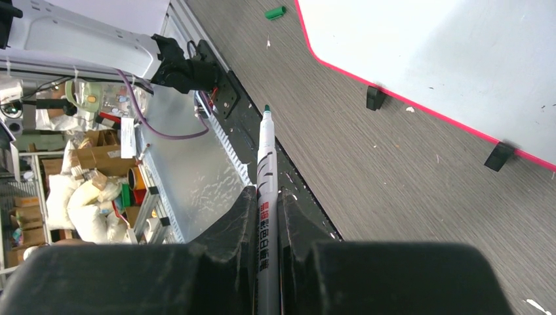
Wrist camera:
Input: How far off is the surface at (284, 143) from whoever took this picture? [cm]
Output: About 49.1 centimetres from the camera.
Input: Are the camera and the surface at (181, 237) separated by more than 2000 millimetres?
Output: No
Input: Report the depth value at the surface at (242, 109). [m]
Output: Maybe 0.566 metres.
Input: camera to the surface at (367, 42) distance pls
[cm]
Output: It's roughly 29.7 centimetres from the lens.
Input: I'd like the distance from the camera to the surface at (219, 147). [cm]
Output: Close to 63.1 centimetres.
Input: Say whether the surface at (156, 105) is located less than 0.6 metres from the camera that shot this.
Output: No
